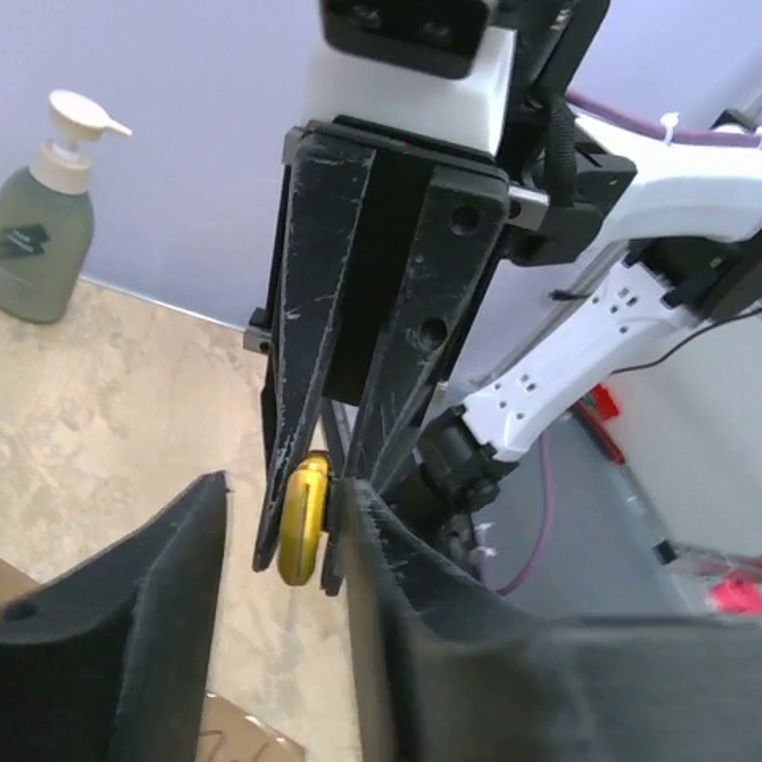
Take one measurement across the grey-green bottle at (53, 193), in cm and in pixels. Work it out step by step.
True size ≈ 20.7 cm
Opposite edges: (9, 313), (89, 100)
Apparent size = √((89 - 9)² + (313 - 100)²) = 228 px
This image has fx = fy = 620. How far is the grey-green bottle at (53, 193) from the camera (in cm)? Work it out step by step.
Depth = focal length × true size / apparent size = 620 × 20.7 / 228 = 56.3 cm
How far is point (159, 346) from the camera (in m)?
0.664
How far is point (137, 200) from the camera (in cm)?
67.6
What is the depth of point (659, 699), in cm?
3.1
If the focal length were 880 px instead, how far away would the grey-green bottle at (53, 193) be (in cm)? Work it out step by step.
Depth = focal length × true size / apparent size = 880 × 20.7 / 228 = 79.9 cm
